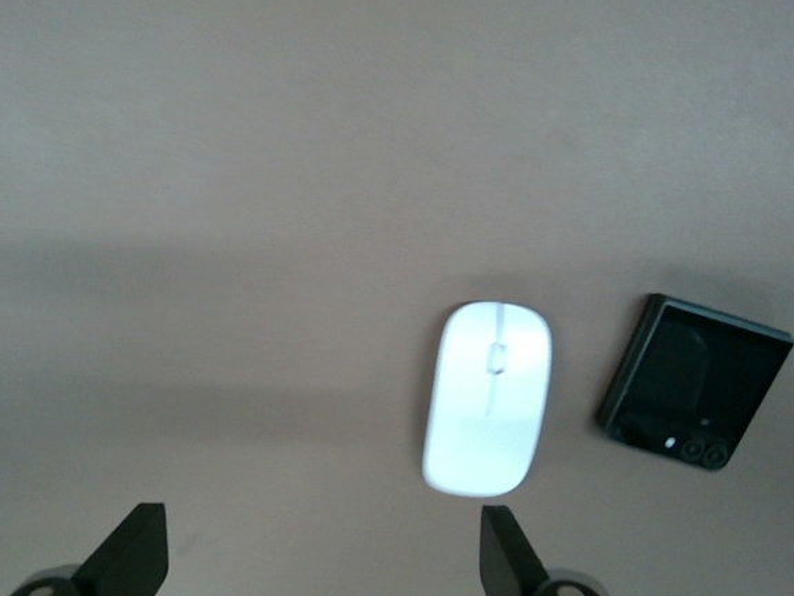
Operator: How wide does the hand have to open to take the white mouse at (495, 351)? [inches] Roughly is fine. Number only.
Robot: 2
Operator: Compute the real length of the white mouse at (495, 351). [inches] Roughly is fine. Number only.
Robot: 4
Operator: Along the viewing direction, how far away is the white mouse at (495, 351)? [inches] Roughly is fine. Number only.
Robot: 11
